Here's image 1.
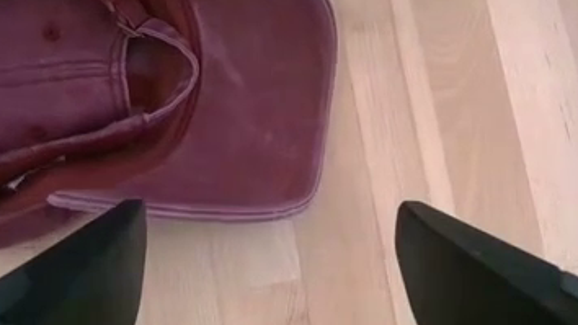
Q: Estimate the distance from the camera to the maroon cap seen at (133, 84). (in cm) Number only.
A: 27.3
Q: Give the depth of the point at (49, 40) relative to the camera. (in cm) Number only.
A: 27.3
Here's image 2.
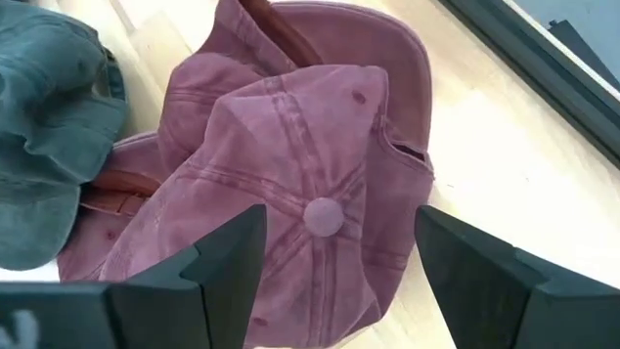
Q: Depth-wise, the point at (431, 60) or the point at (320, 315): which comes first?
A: point at (320, 315)
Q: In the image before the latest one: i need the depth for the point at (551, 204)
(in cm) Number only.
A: 33.1
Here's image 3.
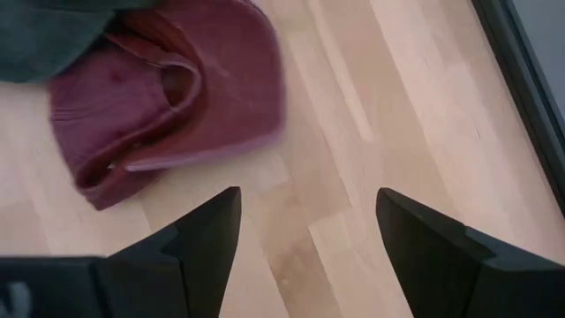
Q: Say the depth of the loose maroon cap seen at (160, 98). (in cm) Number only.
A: 25.8
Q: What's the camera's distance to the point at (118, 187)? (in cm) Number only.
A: 23.1
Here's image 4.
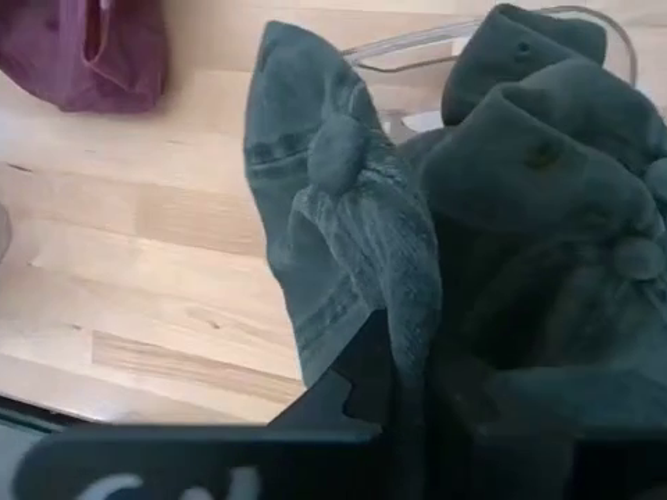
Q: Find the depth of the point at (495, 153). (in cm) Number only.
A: 12.5
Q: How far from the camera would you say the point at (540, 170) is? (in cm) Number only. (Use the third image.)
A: 28.7
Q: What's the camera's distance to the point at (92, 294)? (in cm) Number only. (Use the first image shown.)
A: 7.8
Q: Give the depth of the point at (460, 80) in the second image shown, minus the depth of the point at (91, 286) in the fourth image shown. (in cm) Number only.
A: -17.5
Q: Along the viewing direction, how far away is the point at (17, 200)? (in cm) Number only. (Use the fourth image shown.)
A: 43.4
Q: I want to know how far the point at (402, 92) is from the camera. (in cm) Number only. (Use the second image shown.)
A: 24.9
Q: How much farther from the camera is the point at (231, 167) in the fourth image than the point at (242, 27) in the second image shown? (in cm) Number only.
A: 10.1
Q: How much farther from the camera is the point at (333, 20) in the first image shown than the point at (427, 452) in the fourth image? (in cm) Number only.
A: 21.1
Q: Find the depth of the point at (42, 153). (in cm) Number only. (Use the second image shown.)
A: 22.2
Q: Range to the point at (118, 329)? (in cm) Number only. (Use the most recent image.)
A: 42.1
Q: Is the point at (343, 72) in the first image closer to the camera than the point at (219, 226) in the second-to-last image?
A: No.
